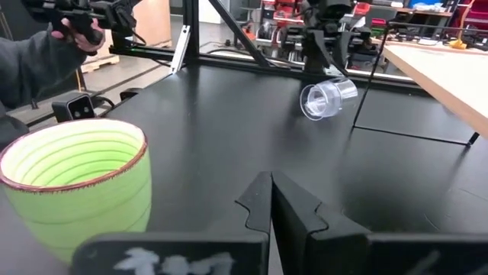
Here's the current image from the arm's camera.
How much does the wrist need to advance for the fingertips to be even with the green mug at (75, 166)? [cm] About 8.2 cm.
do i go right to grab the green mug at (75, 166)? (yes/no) no
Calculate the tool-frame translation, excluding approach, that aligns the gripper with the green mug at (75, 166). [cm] Left by 14.9 cm, down by 3.6 cm.
